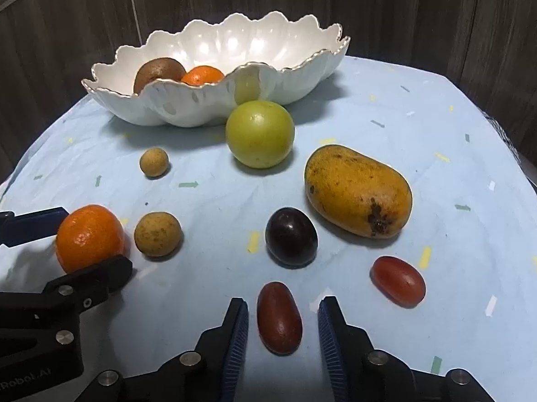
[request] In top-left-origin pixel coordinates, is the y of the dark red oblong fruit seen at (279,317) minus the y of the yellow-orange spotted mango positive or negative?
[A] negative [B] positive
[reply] B
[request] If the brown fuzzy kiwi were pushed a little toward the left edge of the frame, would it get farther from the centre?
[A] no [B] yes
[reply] B
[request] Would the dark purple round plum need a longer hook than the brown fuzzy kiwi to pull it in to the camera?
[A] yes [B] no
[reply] B
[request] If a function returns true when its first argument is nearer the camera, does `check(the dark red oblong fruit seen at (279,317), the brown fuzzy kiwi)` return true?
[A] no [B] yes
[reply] B
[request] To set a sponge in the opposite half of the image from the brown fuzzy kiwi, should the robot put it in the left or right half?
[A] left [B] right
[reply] B
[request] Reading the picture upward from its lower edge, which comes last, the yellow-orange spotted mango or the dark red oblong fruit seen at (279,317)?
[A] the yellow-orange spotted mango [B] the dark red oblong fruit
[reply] A
